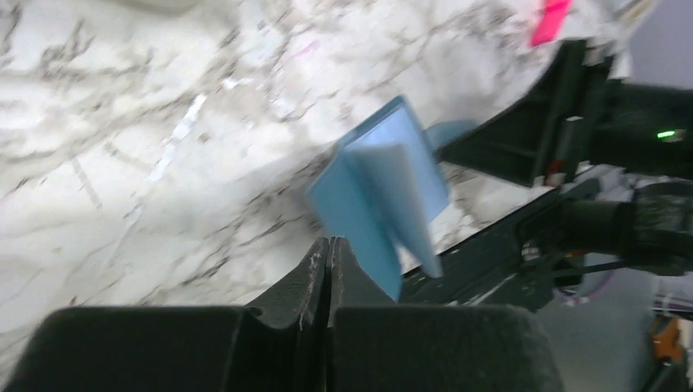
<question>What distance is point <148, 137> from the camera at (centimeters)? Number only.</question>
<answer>19.7</answer>
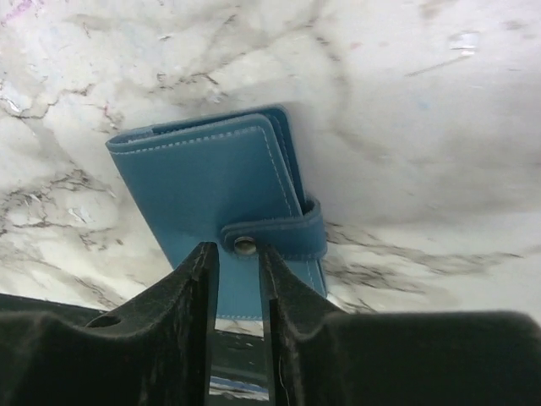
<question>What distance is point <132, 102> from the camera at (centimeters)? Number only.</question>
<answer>14.8</answer>
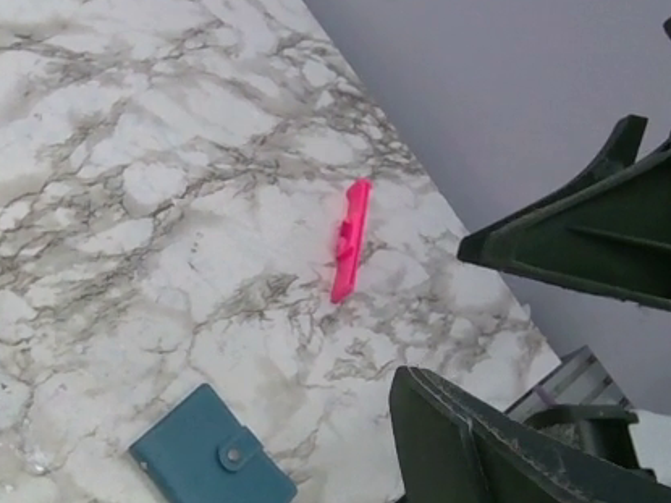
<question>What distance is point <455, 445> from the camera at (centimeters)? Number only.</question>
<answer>11.4</answer>
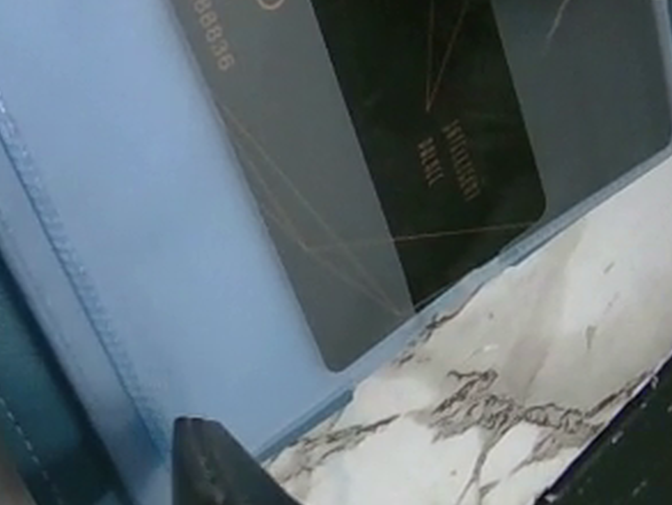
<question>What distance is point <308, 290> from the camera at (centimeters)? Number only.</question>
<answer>16.5</answer>
